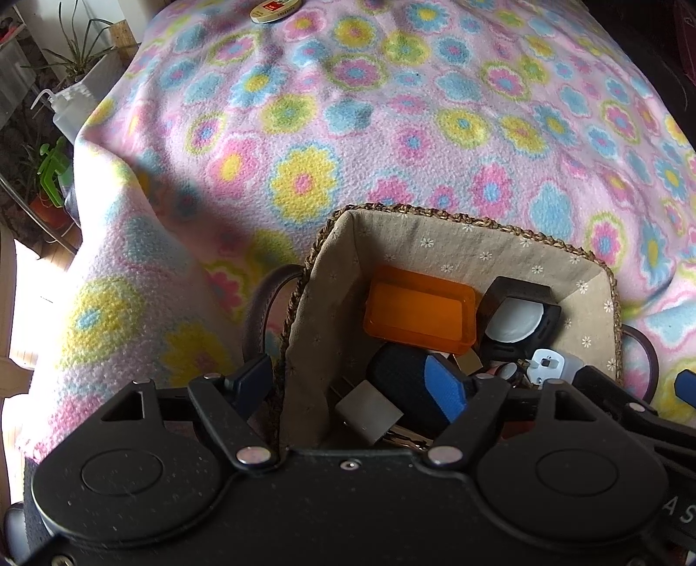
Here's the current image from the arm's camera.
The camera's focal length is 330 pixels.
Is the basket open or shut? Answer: Open
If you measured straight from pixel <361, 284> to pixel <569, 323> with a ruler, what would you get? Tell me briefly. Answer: My estimate is 182 mm.
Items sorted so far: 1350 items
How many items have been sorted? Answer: 1350 items
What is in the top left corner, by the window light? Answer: It is a green plant with long, thin leaves in a pale pot.
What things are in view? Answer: A flowery fleece blanket, a fabric-lined basket of small items including an orange container, a potted plant, a white bottle and a black gripper.
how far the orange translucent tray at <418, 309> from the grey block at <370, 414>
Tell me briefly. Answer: Estimated: 88 mm.
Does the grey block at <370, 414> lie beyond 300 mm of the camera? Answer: no
